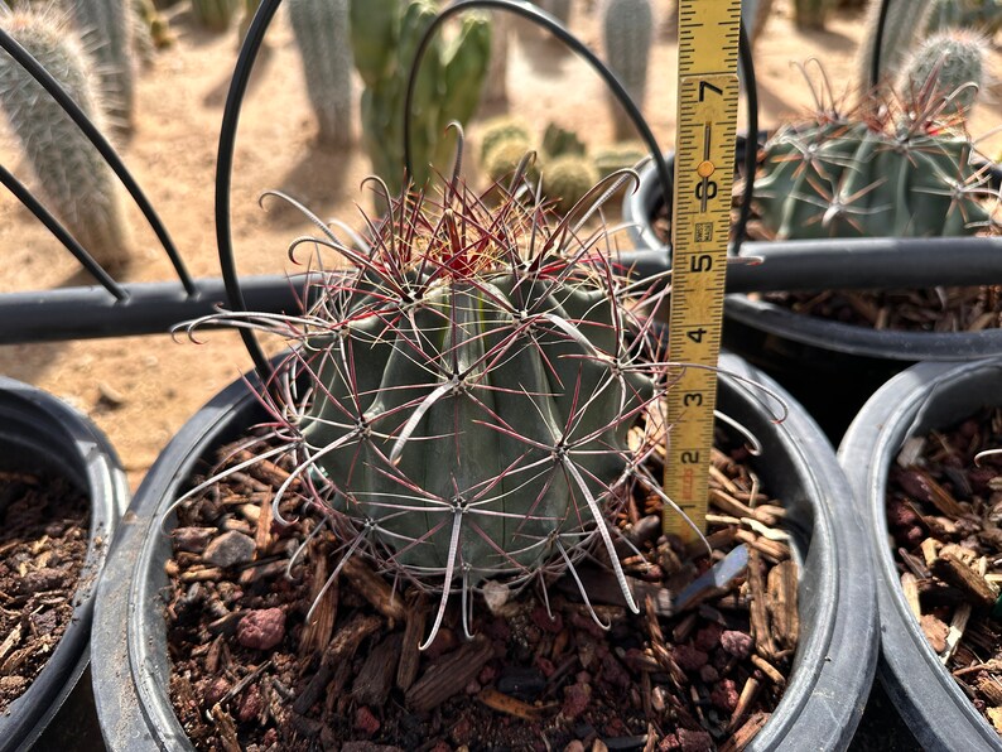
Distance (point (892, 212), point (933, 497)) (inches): 7.3
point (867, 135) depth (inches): 21.4
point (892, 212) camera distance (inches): 21.0
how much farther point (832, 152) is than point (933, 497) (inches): 5.0
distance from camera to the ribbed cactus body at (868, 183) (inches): 21.2
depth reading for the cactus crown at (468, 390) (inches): 12.6
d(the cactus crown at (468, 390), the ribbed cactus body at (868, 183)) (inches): 13.1
